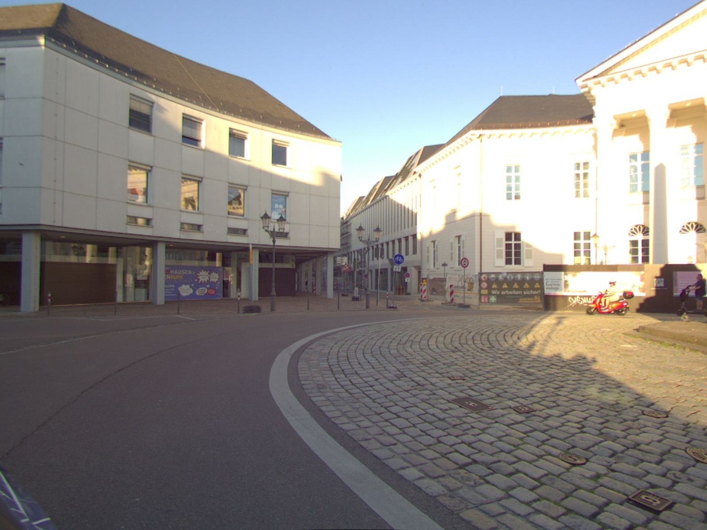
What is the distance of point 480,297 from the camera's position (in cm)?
2524

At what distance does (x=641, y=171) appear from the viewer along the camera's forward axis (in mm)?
31197

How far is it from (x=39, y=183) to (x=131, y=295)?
30.4ft

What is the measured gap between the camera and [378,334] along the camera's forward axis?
36.0 ft

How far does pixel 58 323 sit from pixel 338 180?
2156 cm

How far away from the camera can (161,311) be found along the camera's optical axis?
21.6m

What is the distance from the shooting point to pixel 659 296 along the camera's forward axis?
903 inches

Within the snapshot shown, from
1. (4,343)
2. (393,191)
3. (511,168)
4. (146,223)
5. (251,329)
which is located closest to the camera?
(4,343)

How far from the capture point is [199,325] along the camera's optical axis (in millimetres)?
14307

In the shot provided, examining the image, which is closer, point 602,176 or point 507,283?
point 507,283

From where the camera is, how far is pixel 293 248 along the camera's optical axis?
102 ft

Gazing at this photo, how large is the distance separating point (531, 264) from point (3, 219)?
32.8m

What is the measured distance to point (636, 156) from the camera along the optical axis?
103 ft

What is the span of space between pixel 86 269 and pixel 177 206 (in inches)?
226

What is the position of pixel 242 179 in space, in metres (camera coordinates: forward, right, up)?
(28.60, -7.21, 5.43)

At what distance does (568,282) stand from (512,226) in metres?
11.3

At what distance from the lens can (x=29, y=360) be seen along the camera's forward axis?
7.87 meters

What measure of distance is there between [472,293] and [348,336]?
16559 millimetres

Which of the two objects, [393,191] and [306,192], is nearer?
[306,192]

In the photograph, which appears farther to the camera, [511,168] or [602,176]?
[511,168]

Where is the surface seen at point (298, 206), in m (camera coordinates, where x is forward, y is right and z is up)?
(31.29, -3.89, 4.04)

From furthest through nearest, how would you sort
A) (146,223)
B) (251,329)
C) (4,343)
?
(146,223), (251,329), (4,343)

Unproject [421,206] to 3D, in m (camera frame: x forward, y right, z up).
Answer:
(47.78, 7.39, 6.19)
